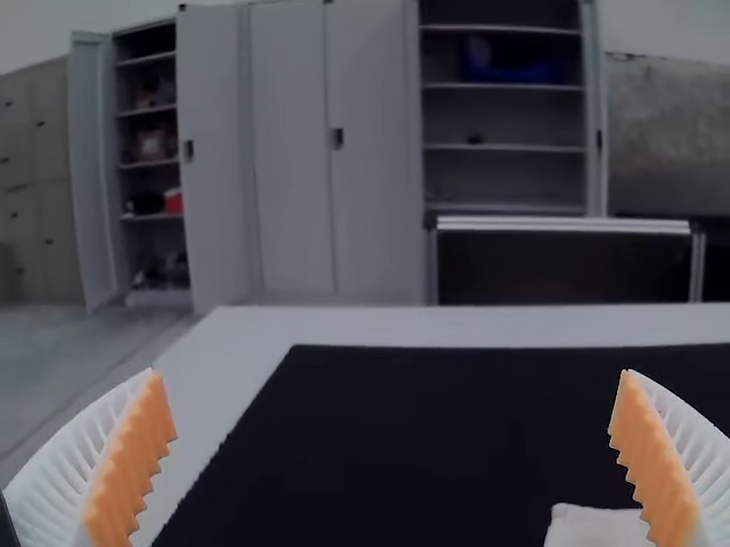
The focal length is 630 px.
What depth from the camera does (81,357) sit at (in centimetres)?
304.5

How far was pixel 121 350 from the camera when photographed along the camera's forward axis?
124.61 inches

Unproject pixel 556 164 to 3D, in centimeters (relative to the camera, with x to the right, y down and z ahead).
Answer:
(98.7, -75.3, 377.4)

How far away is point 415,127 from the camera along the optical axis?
11.306ft

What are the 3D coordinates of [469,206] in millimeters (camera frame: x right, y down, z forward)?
(444, -488, 3903)

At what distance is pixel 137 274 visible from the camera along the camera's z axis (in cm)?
428.2

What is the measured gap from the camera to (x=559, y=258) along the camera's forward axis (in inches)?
66.16

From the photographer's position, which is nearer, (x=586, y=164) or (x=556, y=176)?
(x=586, y=164)

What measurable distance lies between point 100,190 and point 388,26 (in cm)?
215.5

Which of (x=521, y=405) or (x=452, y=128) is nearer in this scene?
(x=521, y=405)

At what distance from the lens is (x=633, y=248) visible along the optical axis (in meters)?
1.643

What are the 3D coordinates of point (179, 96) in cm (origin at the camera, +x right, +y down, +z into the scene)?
(-121.3, -104.7, 315.7)

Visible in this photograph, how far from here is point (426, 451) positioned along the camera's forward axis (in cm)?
61.4

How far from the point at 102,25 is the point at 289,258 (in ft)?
7.441

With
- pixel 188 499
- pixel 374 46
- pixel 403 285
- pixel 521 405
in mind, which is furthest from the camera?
pixel 403 285

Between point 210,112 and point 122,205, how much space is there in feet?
3.781

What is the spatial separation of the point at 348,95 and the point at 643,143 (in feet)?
6.554

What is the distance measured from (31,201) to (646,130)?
14.652 feet

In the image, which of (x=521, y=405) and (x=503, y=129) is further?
(x=503, y=129)

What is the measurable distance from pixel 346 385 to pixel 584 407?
0.297 meters

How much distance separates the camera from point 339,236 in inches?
147.05

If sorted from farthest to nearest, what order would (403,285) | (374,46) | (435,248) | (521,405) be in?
(403,285) > (374,46) > (435,248) > (521,405)

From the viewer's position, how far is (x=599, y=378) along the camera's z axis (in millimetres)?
773
